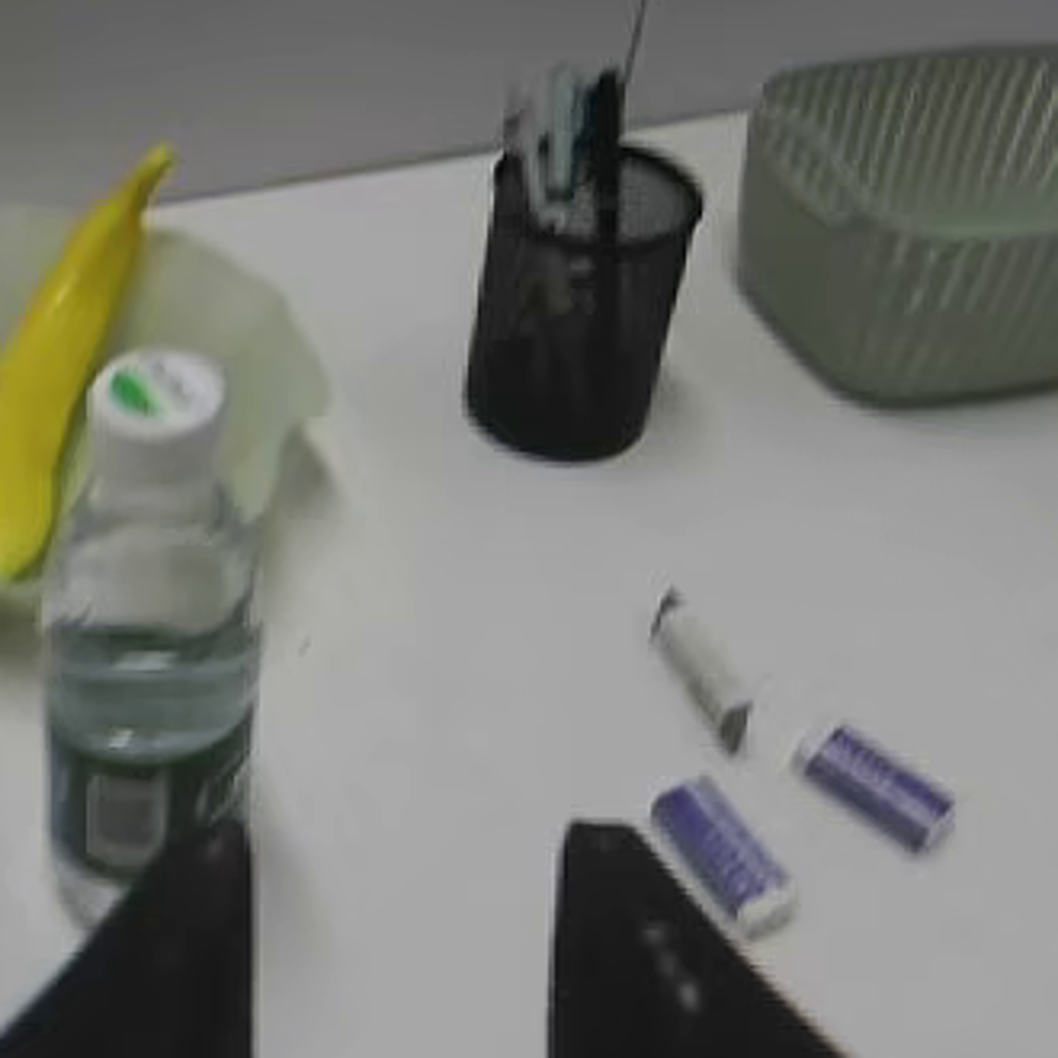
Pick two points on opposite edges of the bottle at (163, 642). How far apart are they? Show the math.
True size ≈ 5.4 cm
Edges: (43, 642), (258, 642)
Size in the image = 258 - 43 = 215 px
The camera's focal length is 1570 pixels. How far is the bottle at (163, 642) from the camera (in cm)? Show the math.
Depth = focal length · true size / size in the image = 1570 · 5.4 / 215 = 39.4 cm
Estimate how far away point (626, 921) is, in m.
0.099
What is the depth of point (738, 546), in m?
0.573
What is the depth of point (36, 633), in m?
0.518
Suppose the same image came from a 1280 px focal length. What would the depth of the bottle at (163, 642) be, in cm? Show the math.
Depth = focal length · true size / size in the image = 1280 · 5.4 / 215 = 32.1 cm
